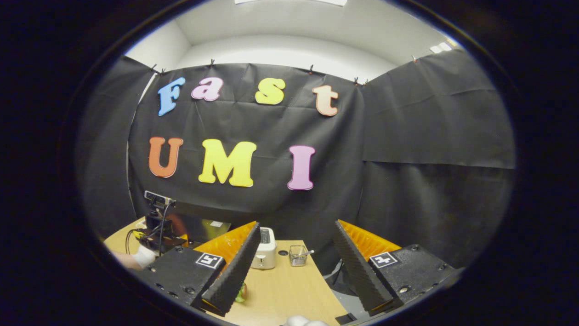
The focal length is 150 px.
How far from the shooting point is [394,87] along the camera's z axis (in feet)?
2.094

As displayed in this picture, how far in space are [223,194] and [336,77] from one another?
1292mm

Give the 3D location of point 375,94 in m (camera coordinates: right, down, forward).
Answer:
(0.614, -0.562, 0.822)

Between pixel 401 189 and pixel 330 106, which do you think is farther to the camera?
pixel 330 106

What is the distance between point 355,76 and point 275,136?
0.979 metres

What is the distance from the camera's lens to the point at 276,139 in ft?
2.921

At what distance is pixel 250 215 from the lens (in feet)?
2.759

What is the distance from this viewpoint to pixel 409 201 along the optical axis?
534mm

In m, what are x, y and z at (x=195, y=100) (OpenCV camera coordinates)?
(-0.662, -0.506, 0.805)

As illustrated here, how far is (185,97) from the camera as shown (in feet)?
2.559

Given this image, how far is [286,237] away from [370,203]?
61.1 centimetres

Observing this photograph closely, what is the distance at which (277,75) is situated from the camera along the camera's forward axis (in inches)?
35.74

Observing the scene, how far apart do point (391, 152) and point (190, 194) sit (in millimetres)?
1261

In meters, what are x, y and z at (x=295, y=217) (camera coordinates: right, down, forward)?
(0.036, 0.396, 0.890)

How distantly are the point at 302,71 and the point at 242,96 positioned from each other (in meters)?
0.514

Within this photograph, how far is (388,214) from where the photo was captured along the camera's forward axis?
2.142 ft

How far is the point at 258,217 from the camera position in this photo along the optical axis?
2.785 ft

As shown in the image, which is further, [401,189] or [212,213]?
[212,213]

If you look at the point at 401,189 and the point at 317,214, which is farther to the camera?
the point at 317,214

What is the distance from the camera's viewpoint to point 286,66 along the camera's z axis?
0.918 metres

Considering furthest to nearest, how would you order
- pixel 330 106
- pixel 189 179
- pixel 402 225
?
pixel 330 106 > pixel 189 179 > pixel 402 225

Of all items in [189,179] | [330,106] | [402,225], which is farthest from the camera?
[330,106]

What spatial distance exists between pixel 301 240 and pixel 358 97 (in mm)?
1237
